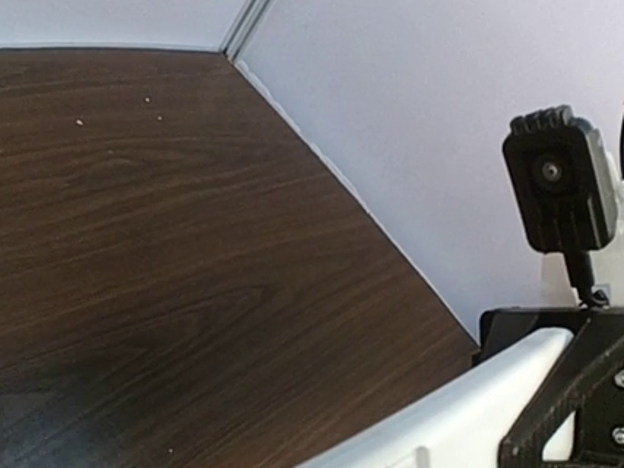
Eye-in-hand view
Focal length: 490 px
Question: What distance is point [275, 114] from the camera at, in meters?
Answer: 0.733

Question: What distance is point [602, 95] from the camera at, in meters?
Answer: 0.512

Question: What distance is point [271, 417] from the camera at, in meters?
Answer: 0.373

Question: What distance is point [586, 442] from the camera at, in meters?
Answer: 0.144

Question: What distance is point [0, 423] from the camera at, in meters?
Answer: 0.255

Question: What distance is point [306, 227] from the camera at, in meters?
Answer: 0.576

